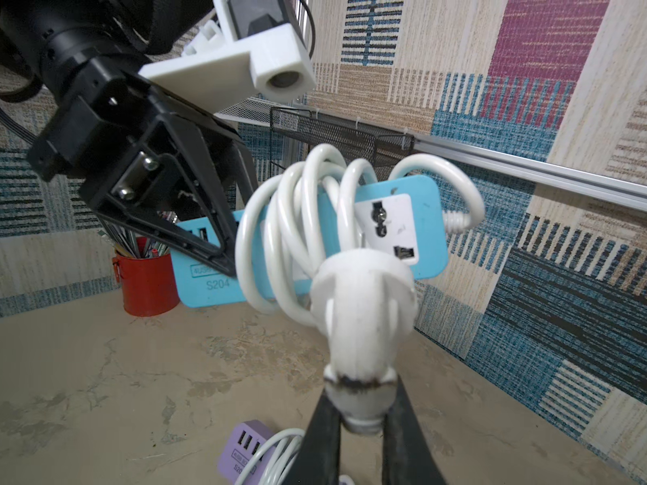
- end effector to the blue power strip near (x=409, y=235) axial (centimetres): 7.1
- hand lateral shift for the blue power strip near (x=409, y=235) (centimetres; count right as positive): +2.5
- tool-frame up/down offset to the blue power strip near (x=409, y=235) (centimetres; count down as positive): -2.4
